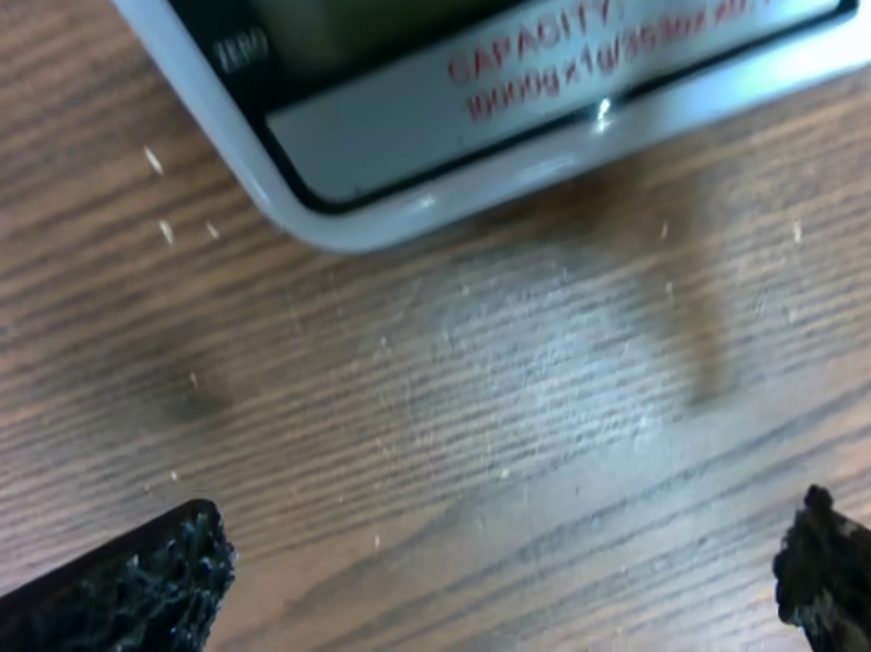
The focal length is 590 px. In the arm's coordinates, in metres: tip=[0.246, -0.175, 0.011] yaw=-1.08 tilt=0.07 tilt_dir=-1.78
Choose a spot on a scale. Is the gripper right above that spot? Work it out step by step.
Scale: at (392, 108)
Going straight down, the gripper lands at: (507, 445)
Error right in the picture ≈ -0.014 m
Error up in the picture ≈ 0.065 m
Picture right, in the arm's axes = (cos(yaw), sin(yaw)) = (cos(-1.08), sin(-1.08)) = (0.471, -0.882)
Picture up, in the arm's axes = (-sin(yaw), cos(yaw)) = (0.882, 0.471)
Move = error right * picture right + error up * picture up = -0.014 * (0.471, -0.882) + 0.065 * (0.882, 0.471) = (0.051, 0.043) m
Goal = tip + move = (0.246, -0.175) + (0.051, 0.043) = (0.297, -0.132) m
Distance to move = sqrt(0.051^2 + 0.043^2) = 0.067 m
Lined up (within 0.02 m)? 0.067 >= 0.02, so no
